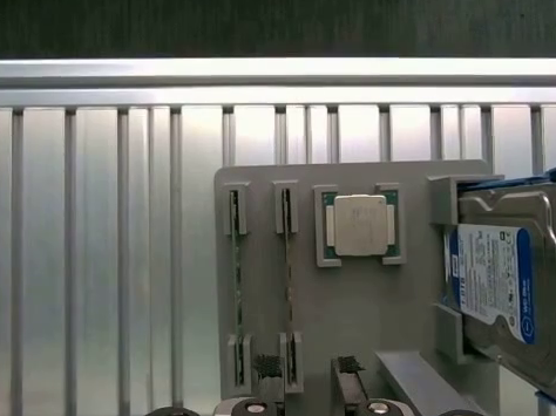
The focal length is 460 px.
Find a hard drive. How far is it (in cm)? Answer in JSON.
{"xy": [535, 297], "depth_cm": 22.5}
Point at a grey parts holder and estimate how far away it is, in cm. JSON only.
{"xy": [360, 306], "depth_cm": 34.1}
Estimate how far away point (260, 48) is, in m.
1.202
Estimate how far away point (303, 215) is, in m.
0.341
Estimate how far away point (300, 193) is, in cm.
34.3
